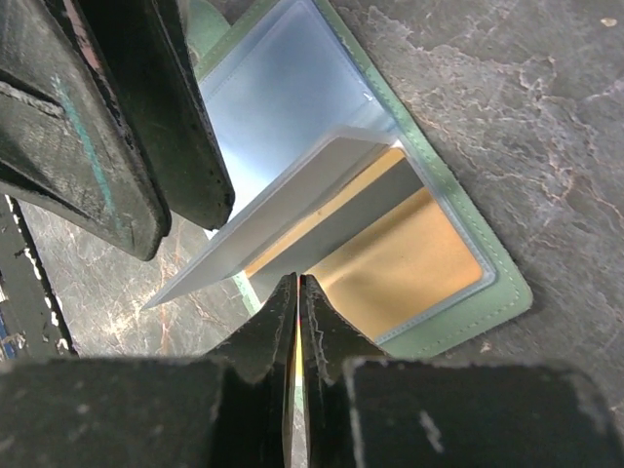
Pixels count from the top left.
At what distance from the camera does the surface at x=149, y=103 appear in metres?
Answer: The camera is 0.120 metres from the surface at x=149, y=103.
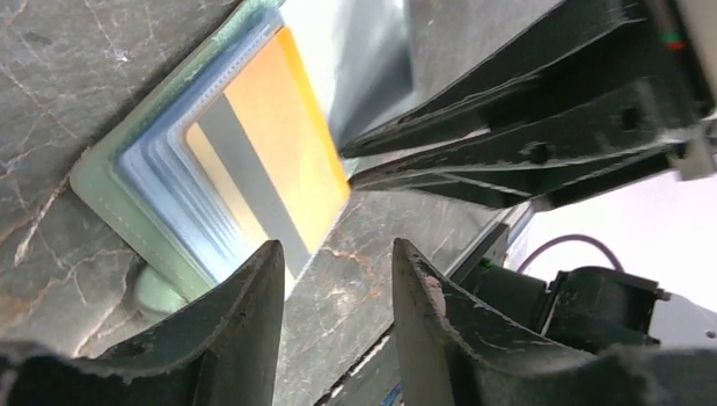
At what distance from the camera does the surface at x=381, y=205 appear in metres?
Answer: The camera is 0.282 metres from the surface at x=381, y=205.
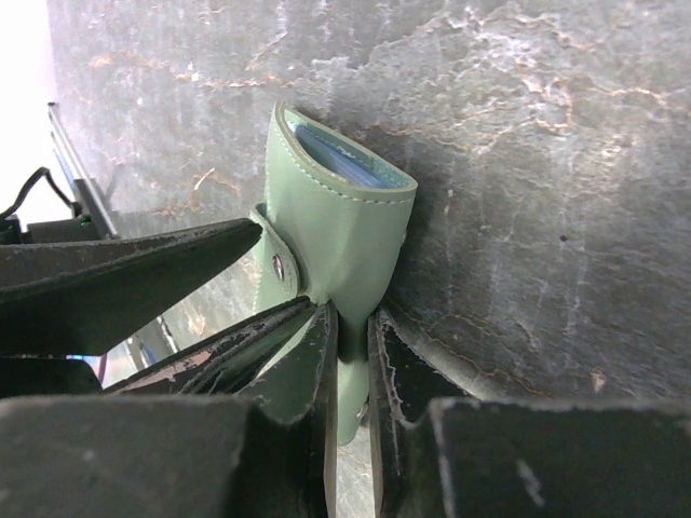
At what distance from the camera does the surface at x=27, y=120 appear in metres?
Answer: The camera is 0.693 metres from the surface at x=27, y=120.
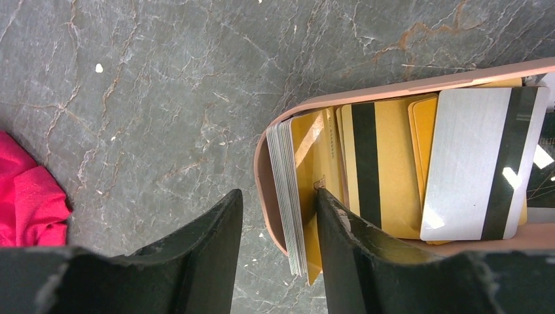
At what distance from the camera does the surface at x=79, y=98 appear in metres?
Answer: The camera is 0.228 metres from the surface at x=79, y=98.
